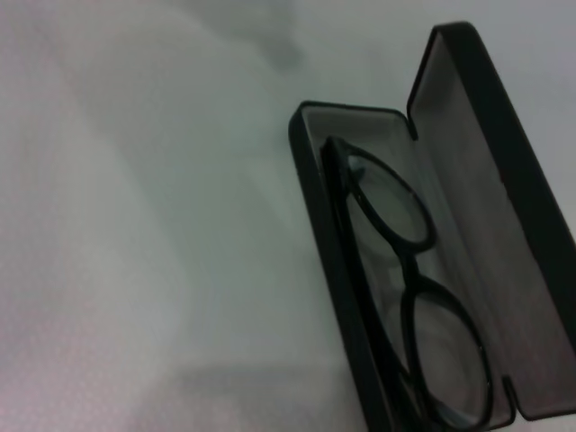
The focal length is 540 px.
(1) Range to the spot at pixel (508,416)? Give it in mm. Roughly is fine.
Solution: About 221 mm
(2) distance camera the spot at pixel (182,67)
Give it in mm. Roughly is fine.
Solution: About 252 mm
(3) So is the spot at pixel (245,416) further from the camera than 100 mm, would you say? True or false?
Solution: True
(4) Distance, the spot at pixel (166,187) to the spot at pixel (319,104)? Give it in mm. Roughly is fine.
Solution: About 83 mm
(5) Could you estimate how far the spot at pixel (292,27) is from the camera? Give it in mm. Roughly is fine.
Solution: About 291 mm
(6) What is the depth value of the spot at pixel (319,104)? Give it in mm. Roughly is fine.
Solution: About 253 mm
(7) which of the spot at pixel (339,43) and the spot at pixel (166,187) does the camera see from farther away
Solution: The spot at pixel (339,43)
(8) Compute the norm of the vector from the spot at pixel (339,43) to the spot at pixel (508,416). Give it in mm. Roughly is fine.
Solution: About 203 mm
